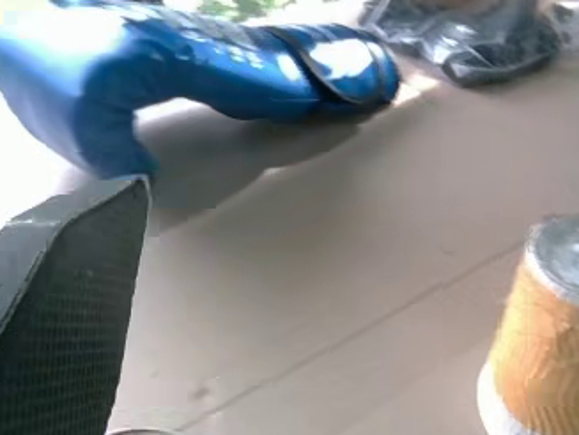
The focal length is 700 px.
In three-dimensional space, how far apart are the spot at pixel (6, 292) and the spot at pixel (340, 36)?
0.479 m or so.

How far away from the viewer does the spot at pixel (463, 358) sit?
About 0.329 m from the camera.

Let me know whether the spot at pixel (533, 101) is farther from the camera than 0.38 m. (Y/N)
Y

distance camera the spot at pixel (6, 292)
About 0.069 m from the camera.

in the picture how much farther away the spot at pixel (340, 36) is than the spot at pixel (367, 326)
0.171 m, approximately.

